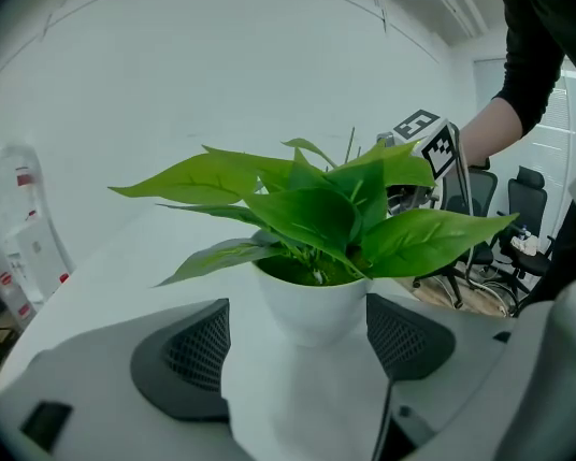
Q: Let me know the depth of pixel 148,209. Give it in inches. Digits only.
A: 27.1
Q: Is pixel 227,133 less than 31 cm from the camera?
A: No.
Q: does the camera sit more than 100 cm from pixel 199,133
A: No.
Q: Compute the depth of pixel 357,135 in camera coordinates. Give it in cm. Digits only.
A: 92.2
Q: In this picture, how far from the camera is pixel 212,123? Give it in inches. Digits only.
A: 26.7
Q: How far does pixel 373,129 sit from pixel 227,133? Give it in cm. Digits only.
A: 95.9
